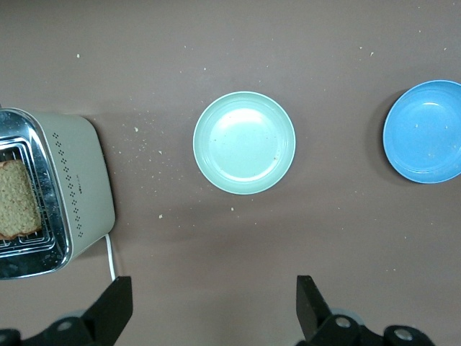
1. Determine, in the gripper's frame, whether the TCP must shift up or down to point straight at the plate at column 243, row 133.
up
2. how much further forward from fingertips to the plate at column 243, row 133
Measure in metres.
0.399 m
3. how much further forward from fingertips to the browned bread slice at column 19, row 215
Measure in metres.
0.235 m
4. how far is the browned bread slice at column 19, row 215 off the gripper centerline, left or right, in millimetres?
298 mm to the left
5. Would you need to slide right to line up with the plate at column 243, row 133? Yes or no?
yes
